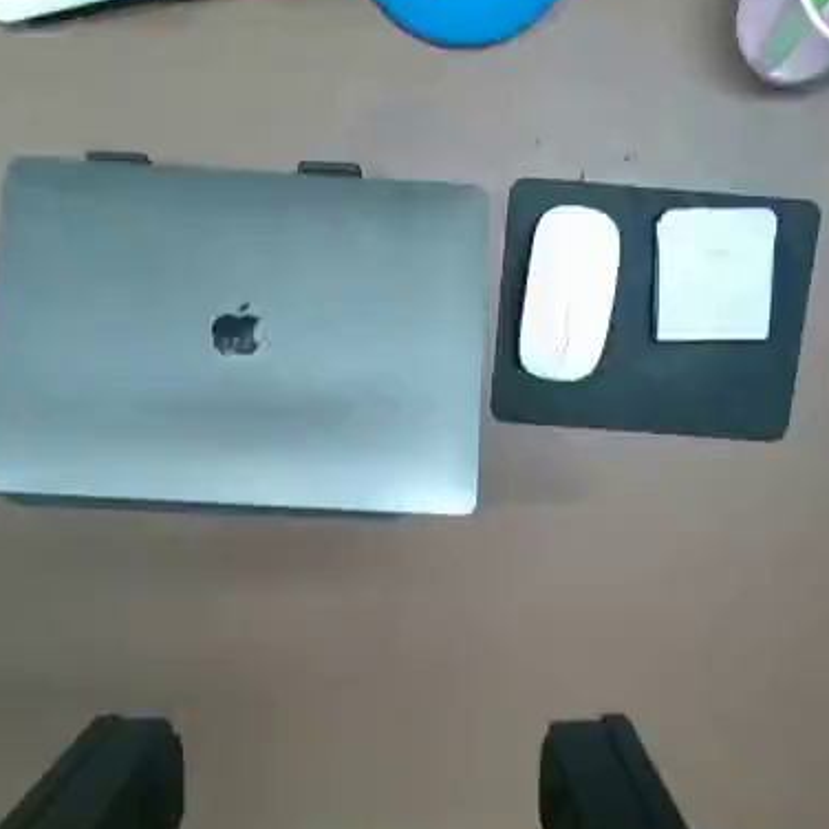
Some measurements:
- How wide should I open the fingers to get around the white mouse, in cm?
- 5.7 cm
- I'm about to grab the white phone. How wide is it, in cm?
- 7.7 cm
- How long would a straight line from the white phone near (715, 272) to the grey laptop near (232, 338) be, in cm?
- 31.5 cm
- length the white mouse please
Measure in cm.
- 11.2 cm
